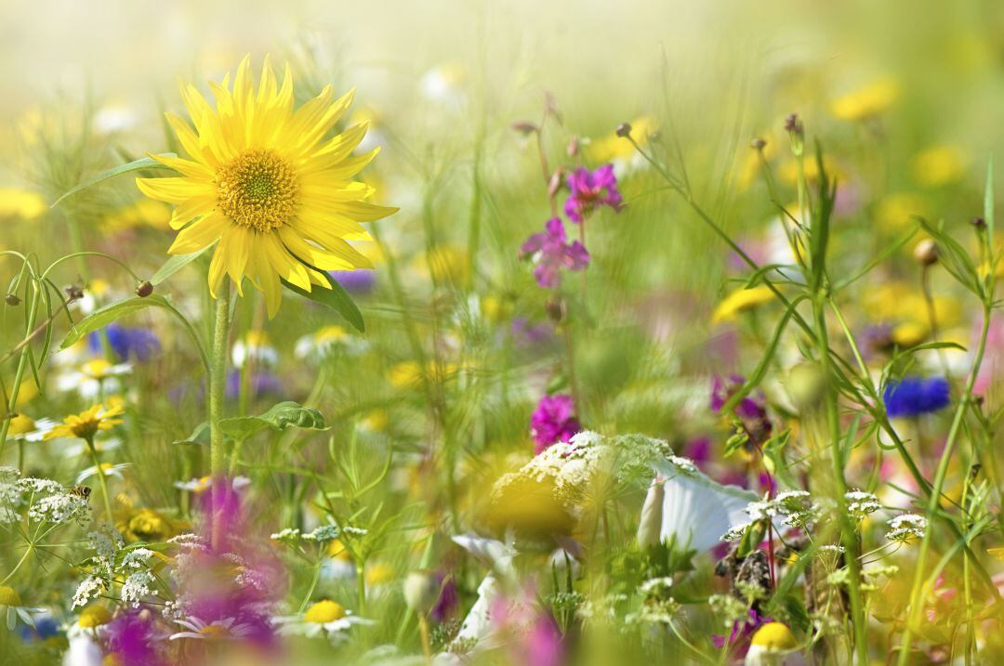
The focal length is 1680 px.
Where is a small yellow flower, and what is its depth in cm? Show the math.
Pixel: (86, 424)
Edges: (46, 437), (122, 412)
Span in pixels = sqrt((122 - 46)^2 + (437 - 412)^2) = 80 px
True span ≈ 3.8 cm
Distance from the camera = focal length * true span / span in pixels = 1680 * 3.8 / 80 = 79.8 cm
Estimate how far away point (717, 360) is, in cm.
105.6
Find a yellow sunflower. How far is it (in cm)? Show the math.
Pixel: (267, 185)
Edges: (185, 83), (329, 287)
Span in pixels = sqrt((329 - 185)^2 + (287 - 83)^2) = 250 px
True span ≈ 10.4 cm
Distance from the camera = focal length * true span / span in pixels = 1680 * 10.4 / 250 = 69.9 cm
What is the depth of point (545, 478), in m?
0.72
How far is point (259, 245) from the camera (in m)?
0.70
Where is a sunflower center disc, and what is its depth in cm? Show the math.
Pixel: (258, 189)
Edges: (230, 162), (288, 220)
Span in pixels = sqrt((288 - 230)^2 + (220 - 162)^2) = 82 px
True span ≈ 3.4 cm
Distance from the camera = focal length * true span / span in pixels = 1680 * 3.4 / 82 = 69.7 cm
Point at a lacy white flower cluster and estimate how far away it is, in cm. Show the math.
Pixel: (591, 461)
Edges: (495, 485), (692, 463)
Span in pixels = sqrt((692 - 495)^2 + (485 - 463)^2) = 198 px
True span ≈ 8.3 cm
Distance from the camera = focal length * true span / span in pixels = 1680 * 8.3 / 198 = 70.4 cm
